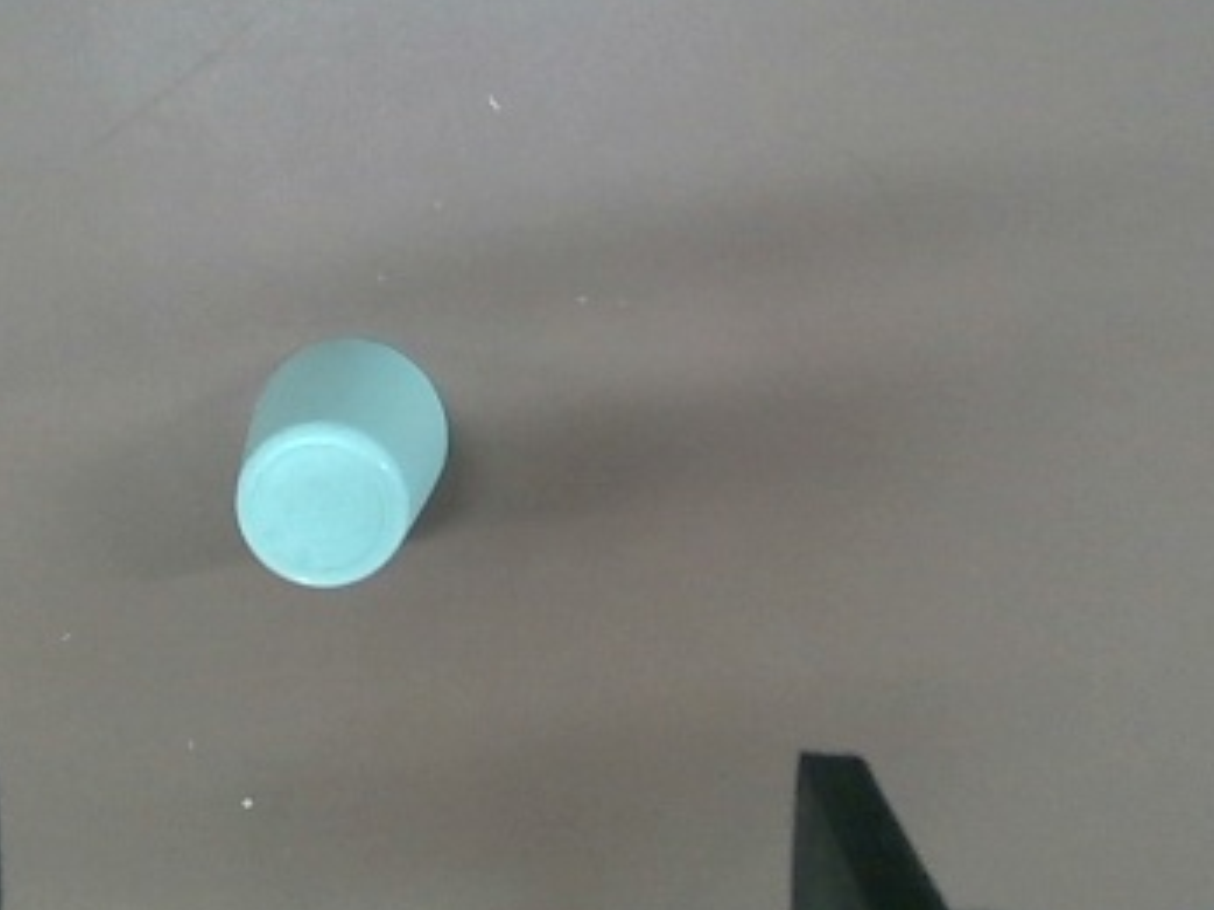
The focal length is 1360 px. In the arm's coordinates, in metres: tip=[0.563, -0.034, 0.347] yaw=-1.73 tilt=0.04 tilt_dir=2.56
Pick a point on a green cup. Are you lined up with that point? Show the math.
Green cup: pixel (337, 463)
Going straight down, the gripper lands at: (476, 307)
Gap right in the picture ~ -0.044 m
Gap up in the picture ~ -0.036 m
Picture right, in the arm's axes = (cos(yaw), sin(yaw)) = (cos(-1.73), sin(-1.73)) = (-0.159, -0.987)
Picture up, in the arm's axes = (-sin(yaw), cos(yaw)) = (0.987, -0.159)
Move = gap right * picture right + gap up * picture up = -0.044 * (-0.159, -0.987) + (-0.036) * (0.987, -0.159) = (-0.029, 0.049) m
Target = tip + move = (0.563, -0.034) + (-0.029, 0.049) = (0.534, 0.015) m
Distance to move = sqrt((-0.029)**2 + 0.049**2) = 0.057 m
Lined up (within 0.02 m)? 0.057 >= 0.02, so no
